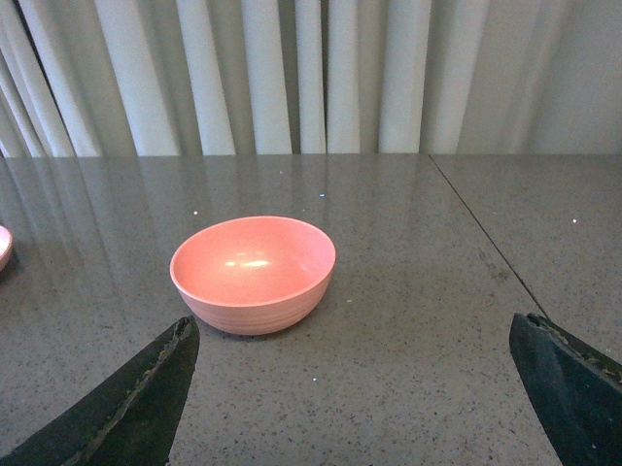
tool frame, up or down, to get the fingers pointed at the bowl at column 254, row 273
down

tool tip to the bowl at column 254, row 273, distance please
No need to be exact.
12in

